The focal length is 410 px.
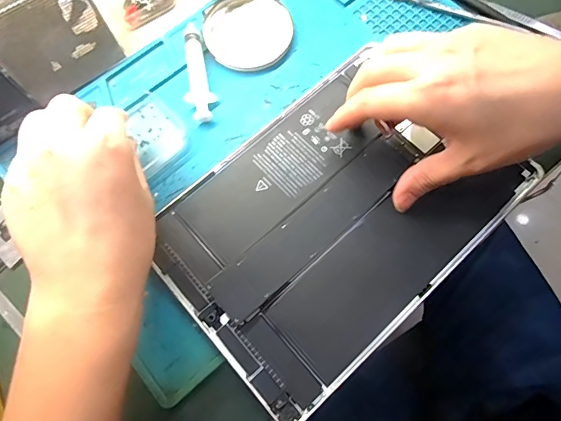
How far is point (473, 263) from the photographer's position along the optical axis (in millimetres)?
535

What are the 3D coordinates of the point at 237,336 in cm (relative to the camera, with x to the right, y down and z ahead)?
(-2.8, 8.3, 27.2)

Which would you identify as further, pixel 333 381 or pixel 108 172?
pixel 333 381

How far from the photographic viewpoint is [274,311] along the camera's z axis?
0.272 metres

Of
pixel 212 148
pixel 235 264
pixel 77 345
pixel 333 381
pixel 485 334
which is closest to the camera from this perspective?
pixel 77 345

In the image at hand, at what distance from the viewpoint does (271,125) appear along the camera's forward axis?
1.068 feet

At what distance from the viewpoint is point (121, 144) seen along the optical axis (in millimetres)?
235

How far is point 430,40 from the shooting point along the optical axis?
0.799 ft

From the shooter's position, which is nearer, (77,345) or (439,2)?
(77,345)

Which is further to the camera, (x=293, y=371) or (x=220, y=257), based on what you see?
(x=220, y=257)

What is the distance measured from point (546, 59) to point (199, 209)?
23.4 cm

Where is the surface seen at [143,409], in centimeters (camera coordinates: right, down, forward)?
(-8.5, 12.4, 26.1)

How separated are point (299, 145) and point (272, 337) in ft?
0.465

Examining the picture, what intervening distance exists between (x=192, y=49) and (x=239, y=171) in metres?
0.116

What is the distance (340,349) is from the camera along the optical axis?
10.40 inches

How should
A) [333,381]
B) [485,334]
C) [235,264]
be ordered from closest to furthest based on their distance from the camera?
1. [333,381]
2. [235,264]
3. [485,334]

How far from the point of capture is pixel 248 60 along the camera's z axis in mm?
347

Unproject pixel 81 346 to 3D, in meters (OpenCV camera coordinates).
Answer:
(-0.094, 0.065, 0.201)

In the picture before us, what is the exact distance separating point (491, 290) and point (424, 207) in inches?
11.82

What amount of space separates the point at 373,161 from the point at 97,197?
18.6cm

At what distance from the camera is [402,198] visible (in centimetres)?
27.6

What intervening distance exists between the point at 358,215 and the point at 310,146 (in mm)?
66

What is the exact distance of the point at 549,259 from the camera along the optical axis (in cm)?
97.2
